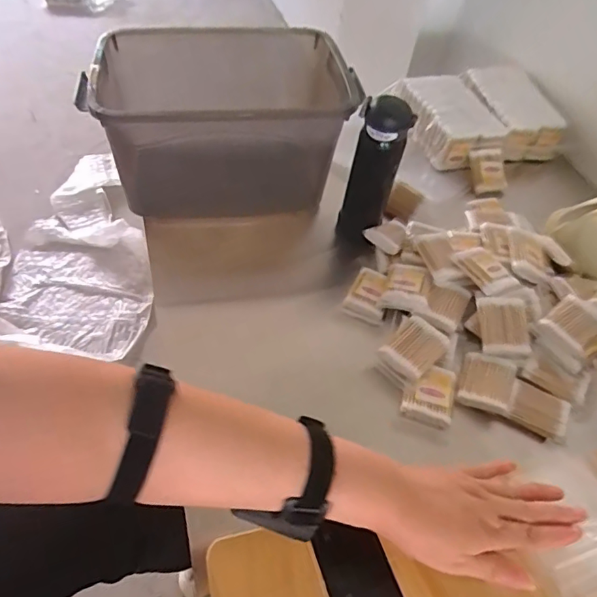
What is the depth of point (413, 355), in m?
0.613
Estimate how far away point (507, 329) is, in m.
0.622
